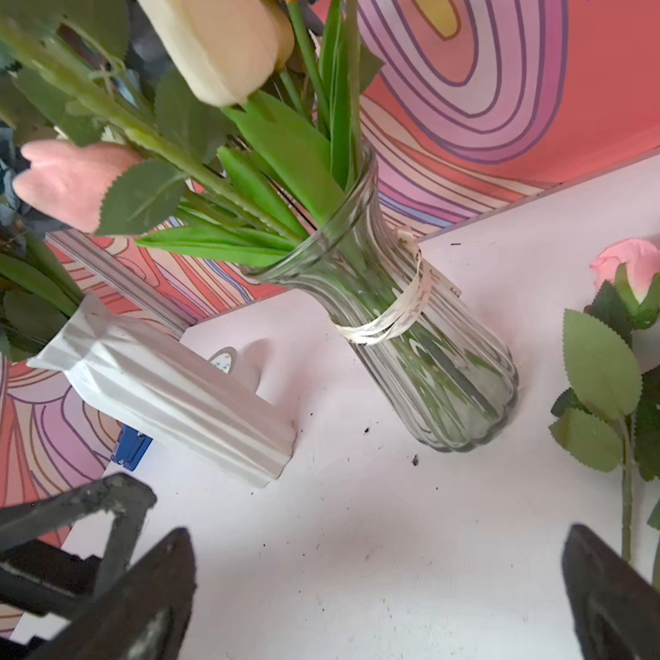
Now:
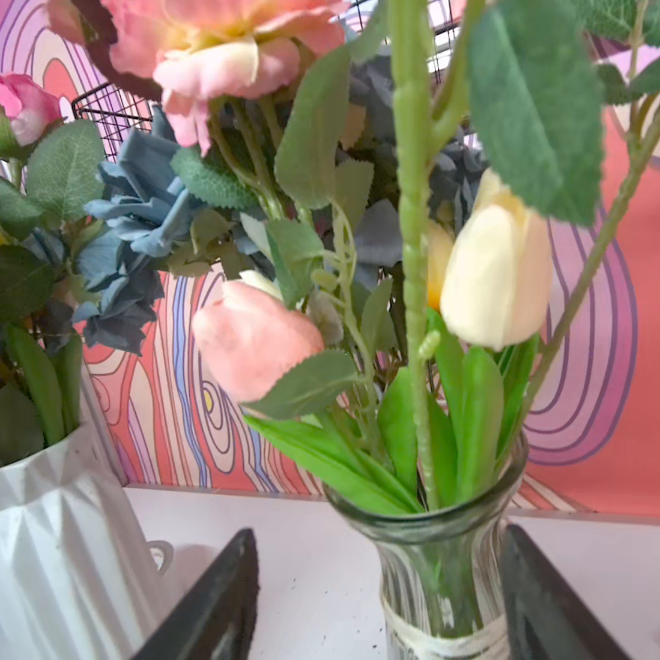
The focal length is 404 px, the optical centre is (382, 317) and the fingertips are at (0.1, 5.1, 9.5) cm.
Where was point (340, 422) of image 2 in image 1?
[205, 213]
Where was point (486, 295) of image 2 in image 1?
[193, 64]
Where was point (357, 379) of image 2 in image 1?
[183, 175]
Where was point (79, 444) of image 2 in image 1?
[92, 308]
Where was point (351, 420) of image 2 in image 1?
[217, 207]
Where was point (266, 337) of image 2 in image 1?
[76, 178]
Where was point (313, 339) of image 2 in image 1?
[120, 160]
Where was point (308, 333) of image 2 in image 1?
[114, 158]
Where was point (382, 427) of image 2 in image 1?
[251, 201]
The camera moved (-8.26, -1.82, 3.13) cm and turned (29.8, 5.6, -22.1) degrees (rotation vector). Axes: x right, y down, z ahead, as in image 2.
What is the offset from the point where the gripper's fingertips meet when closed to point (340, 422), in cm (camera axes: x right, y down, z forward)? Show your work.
Same point in image 1: (205, 213)
Lens distortion: small
With the camera's turn undone = (205, 213) rotated by (-29.8, -5.6, 22.1) degrees = (177, 354)
Disparity in x = 177 - 340 = -163 px
Pixels from centre = 177 - 382 = -205 px
Depth = (focal length · move right - pixels from centre · move ahead) / disparity = (404 · (-8.26) - (-205) · 3.13) / (-163) = (-3337.04 - (-641.65)) / (-163) = -2695.39 / (-163) = 16.5 cm
Right of the camera ≈ -1.7 cm
Down from the camera ≈ 4.0 cm
Offset = (right, down, depth) - fingertips = (-1.7, 4.0, 16.5) - (0.1, 5.1, 9.5) = (-1.8, -1.1, 7.0) cm
Between the fingers? no
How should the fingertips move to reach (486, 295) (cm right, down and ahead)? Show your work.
Same point in image 1: (193, 64)
Lens distortion: small
With the camera's turn undone = (193, 64) rotated by (-29.8, -5.6, 22.1) degrees = (242, 244)
Disparity in x = 242 - 486 = -244 px
Pixels from centre = 242 - 382 = -140 px
Depth = (focal length · move right - pixels from centre · move ahead) / disparity = (404 · (-8.26) - (-140) · 3.13) / (-244) = (-3337.04 - (-438.2)) / (-244) = -2898.84 / (-244) = 11.9 cm
Right of the camera = (x - centre x) · depth / focal length = (486 - 382) · 11.9 / 404 = 3.1 cm
Down from the camera = (y - centre y) · depth / focal length = (295 - 317) · 11.9 / 404 = -0.6 cm
Offset = (right, down, depth) - fingertips = (3.1, -0.6, 11.9) - (0.1, 5.1, 9.5) = (3.0, -5.7, 2.4) cm
Between the fingers? no
